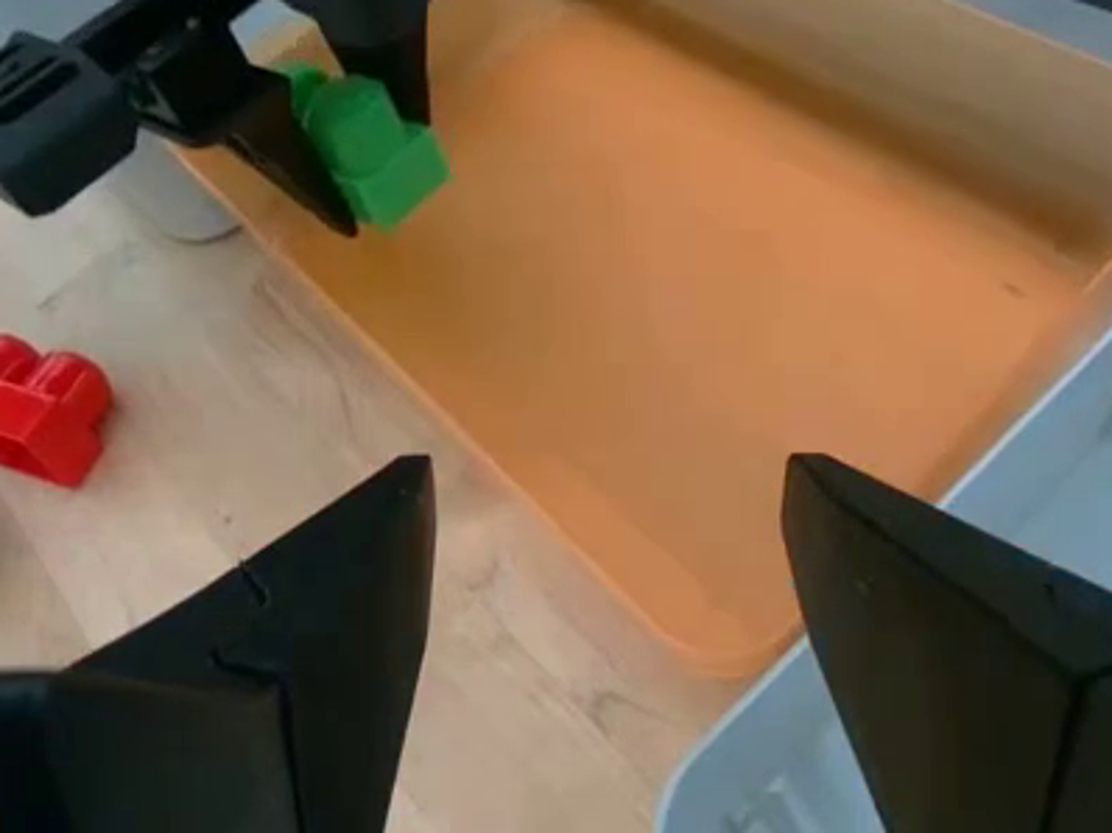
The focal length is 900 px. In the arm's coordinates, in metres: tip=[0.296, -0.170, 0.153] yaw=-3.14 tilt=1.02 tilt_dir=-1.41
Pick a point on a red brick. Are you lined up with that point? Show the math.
Red brick: at (9, 403)
Spot straight below the gripper: (704, 749)
Gap right in the image: about -0.208 m
Gap up in the image: about 0.104 m
Image right, in the arm's axes = (cos(yaw), sin(yaw)) = (cos(-3.14), sin(-3.14)) = (-1.000, -0.002)
Image up, in the arm's axes = (-sin(yaw), cos(yaw)) = (0.002, -1.000)
Move = gap right * image right + gap up * image up = -0.208 * (-1.000, -0.002) + 0.104 * (0.002, -1.000) = (0.208, -0.104) m
New position = tip + move = (0.296, -0.170) + (0.208, -0.104) = (0.504, -0.274) m
Length of the move = sqrt(0.208^2 + (-0.104)^2) = 0.233 m
Lined up (within 0.02 m)? 0.233 >= 0.02, so no
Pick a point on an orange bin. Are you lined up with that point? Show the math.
Orange bin: at (797, 247)
Spot straight below the gripper: (704, 749)
Gap right in the image: about 0.048 m
Gap up in the image: about 0.148 m
Image right, in the arm's axes = (cos(yaw), sin(yaw)) = (cos(-3.14), sin(-3.14)) = (-1.000, -0.002)
Image up, in the arm's axes = (-sin(yaw), cos(yaw)) = (0.002, -1.000)
Move = gap right * image right + gap up * image up = 0.048 * (-1.000, -0.002) + 0.148 * (0.002, -1.000) = (-0.048, -0.148) m
New position = tip + move = (0.296, -0.170) + (-0.048, -0.148) = (0.248, -0.318) m
Length of the move = sqrt((-0.048)^2 + (-0.148)^2) = 0.156 m
Lined up (within 0.02 m)? 0.156 >= 0.02, so no
